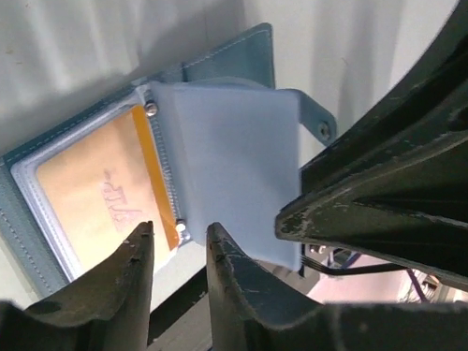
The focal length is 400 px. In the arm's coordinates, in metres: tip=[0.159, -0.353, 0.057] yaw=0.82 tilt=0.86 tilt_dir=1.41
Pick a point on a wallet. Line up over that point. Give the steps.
Wallet: at (173, 156)
Where the gripper would land: (105, 191)
Gap right in the picture ≈ 0.038 m
Gap up in the picture ≈ 0.008 m
Picture right, in the arm's axes = (cos(yaw), sin(yaw)) = (cos(0.82), sin(0.82)) = (0.682, 0.731)
Picture up, in the arm's axes = (-sin(yaw), cos(yaw)) = (-0.731, 0.682)
Move = gap right × picture right + gap up × picture up = 0.038 × (0.682, 0.731) + 0.008 × (-0.731, 0.682) = (0.020, 0.033) m
Goal = tip + move = (0.159, -0.353) + (0.020, 0.033) = (0.179, -0.320) m
Length of the move = √(0.020² + 0.033²) = 0.039 m
Lined up before the move (within 0.02 m)? 0.039 ≥ 0.02, so no
